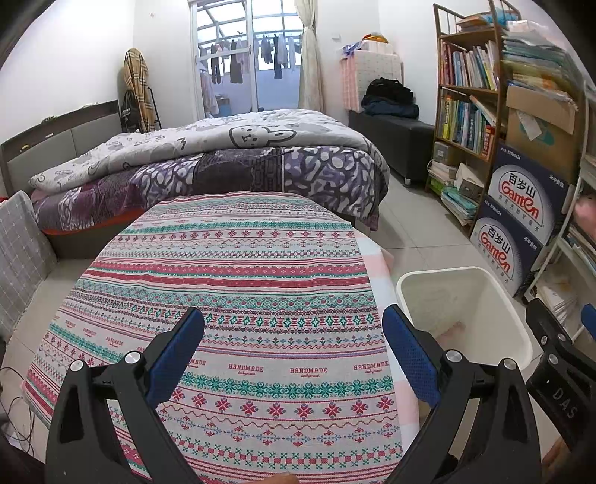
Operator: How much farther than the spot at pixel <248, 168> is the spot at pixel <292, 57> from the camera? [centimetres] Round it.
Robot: approx. 134 centimeters
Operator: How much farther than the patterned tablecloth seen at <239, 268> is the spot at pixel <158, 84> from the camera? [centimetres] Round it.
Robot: approx. 152 centimeters
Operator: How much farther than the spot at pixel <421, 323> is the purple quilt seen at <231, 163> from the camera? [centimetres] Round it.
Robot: approx. 20 centimeters
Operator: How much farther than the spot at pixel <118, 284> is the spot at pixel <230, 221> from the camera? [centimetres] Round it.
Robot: approx. 13 centimeters
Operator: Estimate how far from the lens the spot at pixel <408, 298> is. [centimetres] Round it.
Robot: approx. 36 centimeters
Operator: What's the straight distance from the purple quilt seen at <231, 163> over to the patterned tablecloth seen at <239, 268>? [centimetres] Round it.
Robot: approx. 37 centimeters
